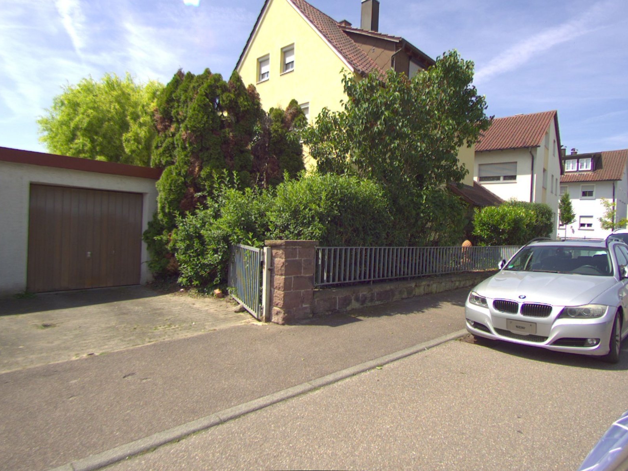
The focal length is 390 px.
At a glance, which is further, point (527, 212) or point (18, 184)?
point (527, 212)

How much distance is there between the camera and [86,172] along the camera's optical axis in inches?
321

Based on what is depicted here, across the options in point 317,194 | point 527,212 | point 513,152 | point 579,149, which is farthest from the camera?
point 579,149

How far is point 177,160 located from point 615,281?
802 cm

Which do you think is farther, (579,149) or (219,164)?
(579,149)

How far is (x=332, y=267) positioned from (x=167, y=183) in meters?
4.24

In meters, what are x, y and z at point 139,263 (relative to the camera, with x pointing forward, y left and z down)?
(9.24, 4.15, 0.64)

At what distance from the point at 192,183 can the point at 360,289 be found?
447 cm

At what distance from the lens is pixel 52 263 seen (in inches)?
313

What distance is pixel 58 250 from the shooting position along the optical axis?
8022 millimetres

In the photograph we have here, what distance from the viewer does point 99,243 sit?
8611 millimetres

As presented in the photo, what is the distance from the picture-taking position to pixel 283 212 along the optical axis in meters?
7.02

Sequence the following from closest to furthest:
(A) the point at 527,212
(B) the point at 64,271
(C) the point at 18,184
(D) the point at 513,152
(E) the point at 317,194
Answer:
(E) the point at 317,194, (C) the point at 18,184, (B) the point at 64,271, (A) the point at 527,212, (D) the point at 513,152

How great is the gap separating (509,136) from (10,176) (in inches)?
1080

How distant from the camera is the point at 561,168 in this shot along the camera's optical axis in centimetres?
3211

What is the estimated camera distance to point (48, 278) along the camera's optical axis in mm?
7908

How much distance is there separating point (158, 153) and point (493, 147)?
900 inches

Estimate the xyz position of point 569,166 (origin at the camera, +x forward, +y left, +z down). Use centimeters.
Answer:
(3958, -2596, -678)

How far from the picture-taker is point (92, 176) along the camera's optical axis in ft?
27.0

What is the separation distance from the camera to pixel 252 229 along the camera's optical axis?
284 inches

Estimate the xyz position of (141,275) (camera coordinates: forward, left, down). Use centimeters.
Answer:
(931, 412, 92)

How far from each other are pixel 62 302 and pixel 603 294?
8.41 m

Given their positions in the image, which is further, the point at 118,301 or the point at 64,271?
the point at 64,271
